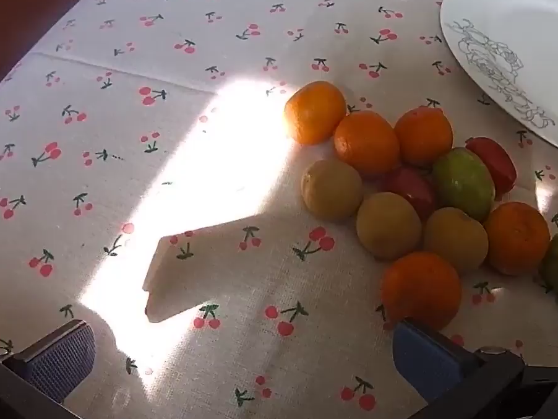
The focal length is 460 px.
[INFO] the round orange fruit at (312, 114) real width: 2.5 cm
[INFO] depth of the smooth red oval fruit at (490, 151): 19.8 cm
